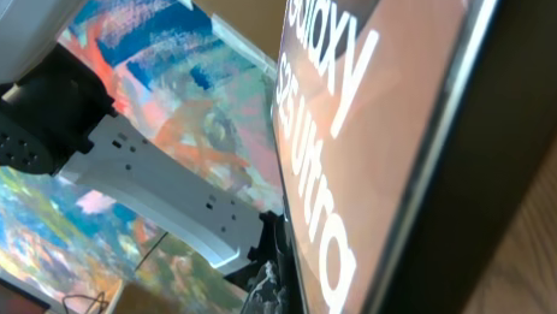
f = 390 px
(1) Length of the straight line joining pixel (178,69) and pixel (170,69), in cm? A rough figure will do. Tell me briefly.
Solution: I get 2 cm.
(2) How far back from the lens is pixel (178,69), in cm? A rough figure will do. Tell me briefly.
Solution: 95 cm.
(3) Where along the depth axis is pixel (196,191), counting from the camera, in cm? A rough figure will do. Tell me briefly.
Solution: 39 cm or so.
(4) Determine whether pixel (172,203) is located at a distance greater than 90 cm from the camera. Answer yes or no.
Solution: No.
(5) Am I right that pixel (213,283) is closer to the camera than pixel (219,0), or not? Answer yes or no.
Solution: No.
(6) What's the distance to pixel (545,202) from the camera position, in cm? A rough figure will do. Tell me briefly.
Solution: Approximately 36 cm.
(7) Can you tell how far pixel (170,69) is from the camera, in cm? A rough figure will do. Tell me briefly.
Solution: Around 95 cm.
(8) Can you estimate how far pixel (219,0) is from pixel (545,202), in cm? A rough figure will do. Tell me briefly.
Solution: I'd say 71 cm.
